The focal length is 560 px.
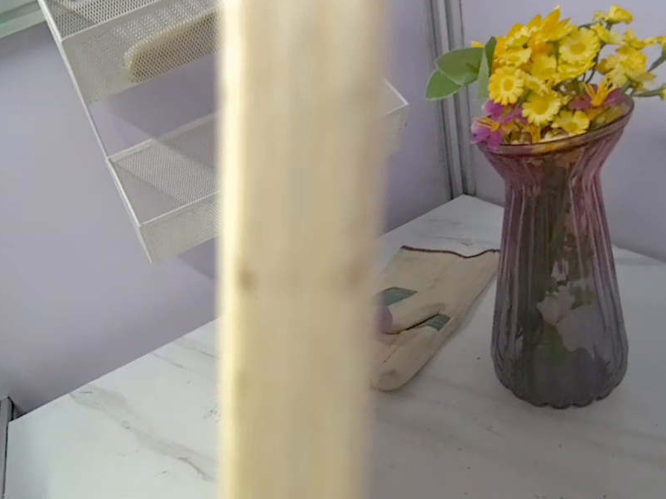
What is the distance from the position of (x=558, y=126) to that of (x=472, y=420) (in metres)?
0.23

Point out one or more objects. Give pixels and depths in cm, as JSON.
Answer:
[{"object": "cloth bag", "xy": [419, 315], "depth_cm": 61.4}]

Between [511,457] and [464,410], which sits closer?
[511,457]

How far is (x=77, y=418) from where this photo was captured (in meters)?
0.62

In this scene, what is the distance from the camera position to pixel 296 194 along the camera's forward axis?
47mm

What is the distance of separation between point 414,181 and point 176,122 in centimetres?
37.4

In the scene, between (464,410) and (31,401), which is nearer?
(464,410)

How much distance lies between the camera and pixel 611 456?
1.426 ft

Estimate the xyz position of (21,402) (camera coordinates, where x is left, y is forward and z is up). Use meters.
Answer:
(0.429, 0.694, -0.195)

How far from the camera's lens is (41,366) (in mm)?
695

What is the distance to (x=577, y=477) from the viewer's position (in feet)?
1.39

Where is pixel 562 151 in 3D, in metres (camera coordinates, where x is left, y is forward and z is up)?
(-0.146, 0.404, 0.055)

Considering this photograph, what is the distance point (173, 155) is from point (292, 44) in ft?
2.14

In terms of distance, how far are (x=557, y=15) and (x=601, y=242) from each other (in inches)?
5.88

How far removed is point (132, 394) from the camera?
0.64 meters

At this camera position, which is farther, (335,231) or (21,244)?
(21,244)

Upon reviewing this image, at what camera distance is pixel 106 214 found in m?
0.68

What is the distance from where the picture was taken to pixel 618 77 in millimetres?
391
